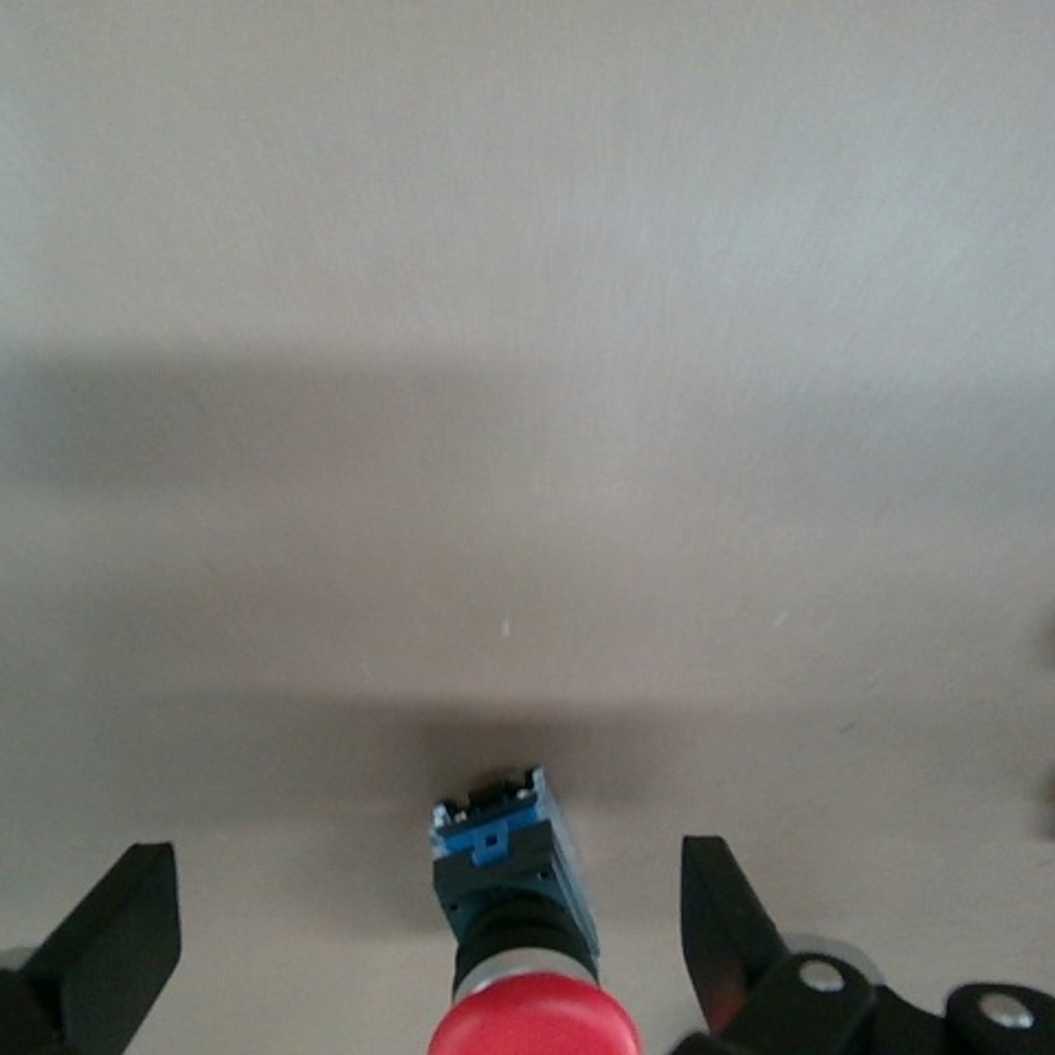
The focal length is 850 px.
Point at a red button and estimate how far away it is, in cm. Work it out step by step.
Location: (528, 1012)
Endpoints: (449, 1014), (627, 1014)
Span in pixels = 627 − 449 = 178 px
Real span ≈ 3.3 cm
Depth = focal length × real span ÷ span in pixels = 850 × 3.3 ÷ 178 = 15.8 cm
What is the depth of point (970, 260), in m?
0.193
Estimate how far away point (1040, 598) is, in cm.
21.4
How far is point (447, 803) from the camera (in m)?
0.220
